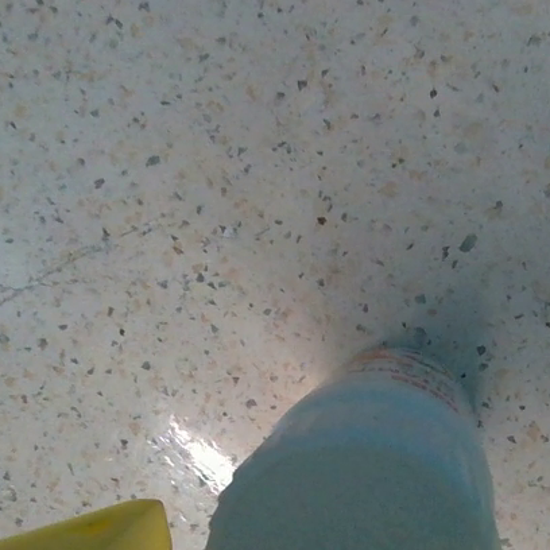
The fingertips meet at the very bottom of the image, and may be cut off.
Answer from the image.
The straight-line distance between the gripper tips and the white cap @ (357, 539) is 2.7 cm.
